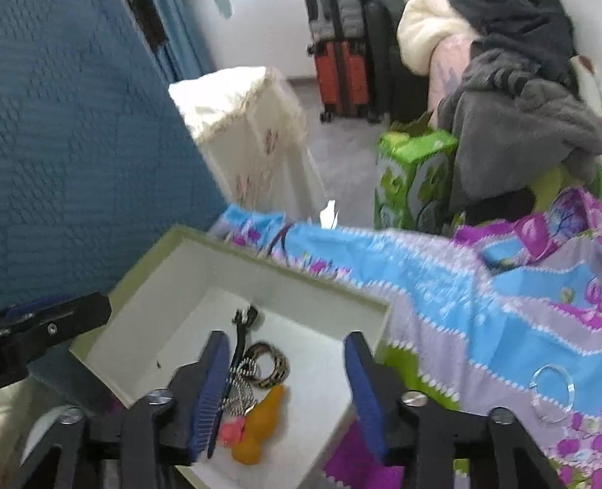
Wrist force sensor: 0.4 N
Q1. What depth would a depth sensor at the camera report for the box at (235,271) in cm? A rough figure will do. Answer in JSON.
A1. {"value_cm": 30}

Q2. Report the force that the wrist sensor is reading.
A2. The wrist sensor is reading 0.4 N.

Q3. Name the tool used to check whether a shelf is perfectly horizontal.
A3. A spirit level

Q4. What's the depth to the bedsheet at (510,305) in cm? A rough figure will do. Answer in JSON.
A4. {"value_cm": 27}

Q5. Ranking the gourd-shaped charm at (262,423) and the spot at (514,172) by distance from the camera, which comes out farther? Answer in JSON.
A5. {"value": "spot at (514,172)"}

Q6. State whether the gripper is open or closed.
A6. Open

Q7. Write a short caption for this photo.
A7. Gripper above a box of trinkets

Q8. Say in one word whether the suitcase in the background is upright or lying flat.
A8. Upright

